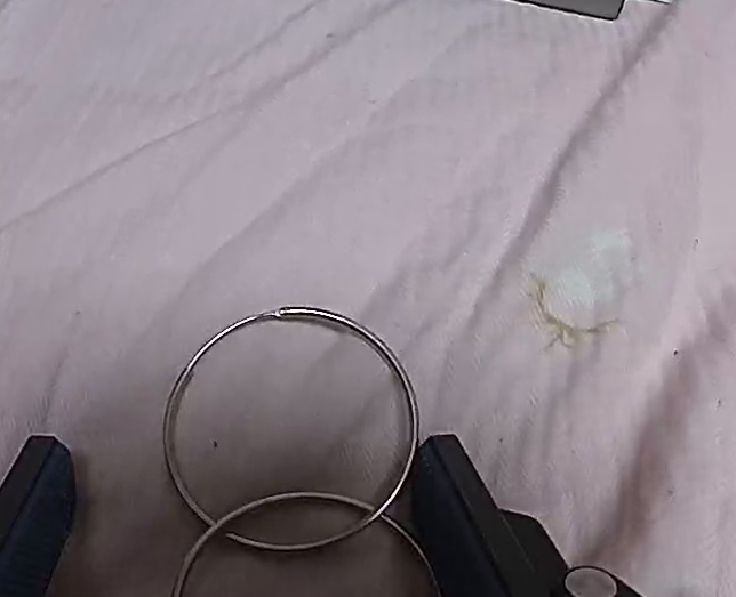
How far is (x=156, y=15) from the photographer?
0.578 ft

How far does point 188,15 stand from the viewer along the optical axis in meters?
0.176

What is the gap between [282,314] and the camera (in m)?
0.130

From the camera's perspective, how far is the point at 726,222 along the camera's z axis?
14.0 centimetres

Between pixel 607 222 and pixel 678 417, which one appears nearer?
pixel 678 417

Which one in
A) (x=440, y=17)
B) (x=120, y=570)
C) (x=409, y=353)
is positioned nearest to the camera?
(x=120, y=570)

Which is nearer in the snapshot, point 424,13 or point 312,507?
point 312,507

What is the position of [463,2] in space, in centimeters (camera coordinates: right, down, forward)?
(2.9, -8.1, 18.2)

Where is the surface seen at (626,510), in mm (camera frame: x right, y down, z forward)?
(45, 35, 110)

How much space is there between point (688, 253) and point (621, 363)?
31mm

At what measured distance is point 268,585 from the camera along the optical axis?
105mm

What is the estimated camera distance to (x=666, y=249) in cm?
13.7

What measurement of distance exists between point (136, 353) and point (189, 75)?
0.076 m

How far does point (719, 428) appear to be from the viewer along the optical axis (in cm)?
11.6

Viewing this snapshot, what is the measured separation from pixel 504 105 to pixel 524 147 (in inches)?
0.56

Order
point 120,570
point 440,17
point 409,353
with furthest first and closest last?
point 440,17 > point 409,353 > point 120,570

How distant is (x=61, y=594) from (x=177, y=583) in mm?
20

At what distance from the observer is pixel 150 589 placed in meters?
0.103

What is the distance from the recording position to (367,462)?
4.55 inches

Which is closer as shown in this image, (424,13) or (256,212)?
(256,212)

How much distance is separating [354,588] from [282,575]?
12 mm

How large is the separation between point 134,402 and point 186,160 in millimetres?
57

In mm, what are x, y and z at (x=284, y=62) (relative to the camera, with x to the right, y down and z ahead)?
(-20, -58, 166)
